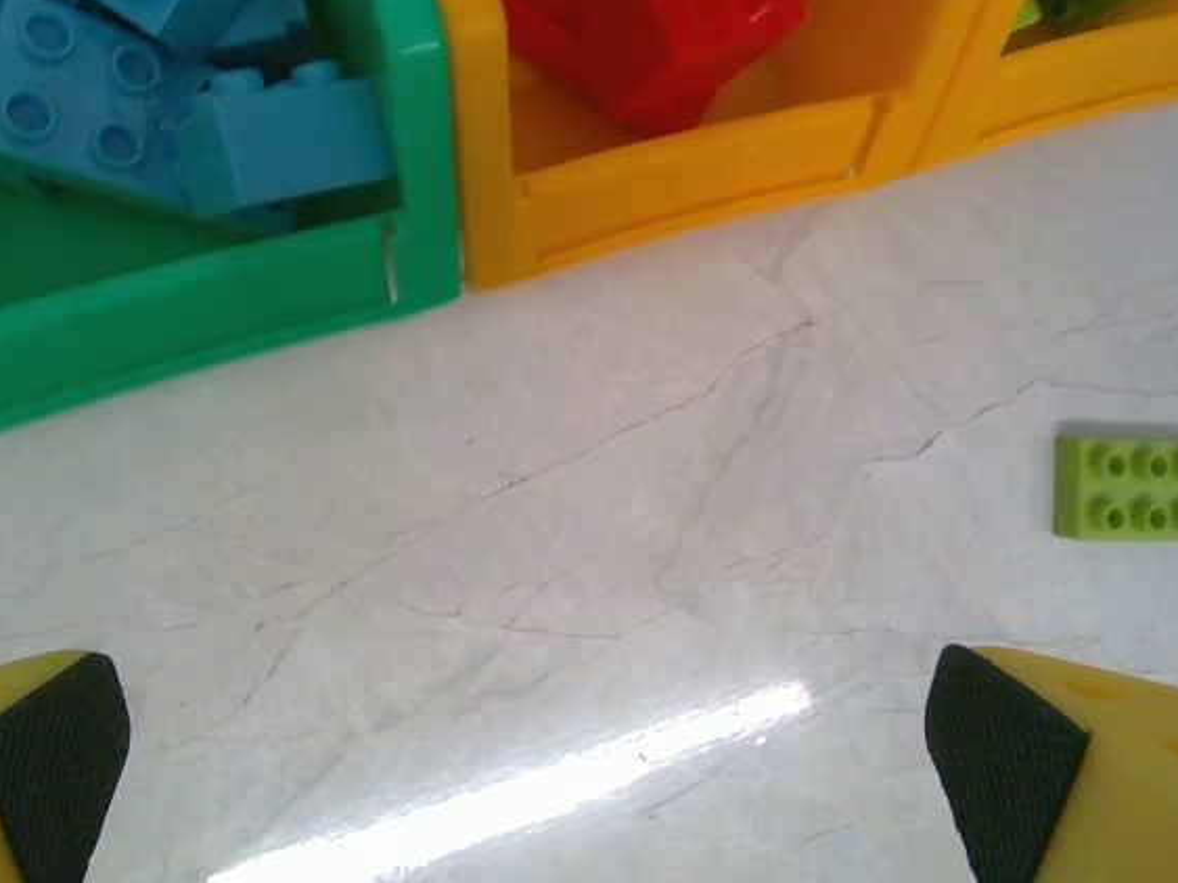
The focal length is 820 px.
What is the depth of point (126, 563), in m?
0.20
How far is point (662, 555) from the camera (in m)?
0.23
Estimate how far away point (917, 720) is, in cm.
24.6
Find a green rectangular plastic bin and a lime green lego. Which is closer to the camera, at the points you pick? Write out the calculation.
Green rectangular plastic bin: at (32, 264), depth ~ 19.3 cm
Lime green lego: at (1124, 490), depth ~ 25.4 cm
Compare the depths: 19.3 < 25.4
Answer: green rectangular plastic bin
